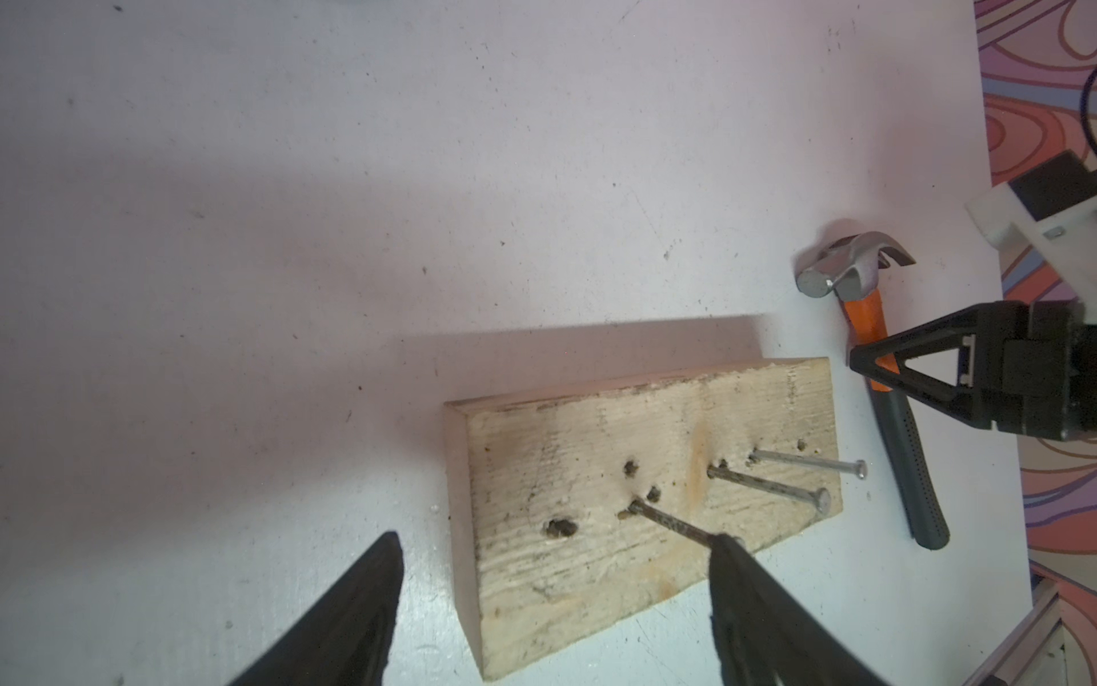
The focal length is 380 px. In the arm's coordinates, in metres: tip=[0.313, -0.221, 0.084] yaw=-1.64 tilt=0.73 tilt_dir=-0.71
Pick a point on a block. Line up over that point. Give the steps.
Block: at (593, 571)
Where the gripper would land: (503, 514)
Gap right in the picture ~ 0.034 m
Gap up in the picture ~ -0.024 m
Picture right, in the arm's axes = (cos(yaw), sin(yaw)) = (cos(-1.64), sin(-1.64)) = (-0.069, -0.998)
Picture up, in the arm's axes = (-sin(yaw), cos(yaw)) = (0.998, -0.069)
Move = gap right * picture right + gap up * picture up = 0.034 * (-0.069, -0.998) + (-0.024) * (0.998, -0.069) = (-0.026, -0.032) m
Target = tip + move = (0.313, -0.221) + (-0.026, -0.032) = (0.287, -0.253) m
Distance to move = sqrt((-0.026)**2 + (-0.032)**2) = 0.041 m
Lined up already (within 0.02 m)? 0.041 >= 0.02, so no
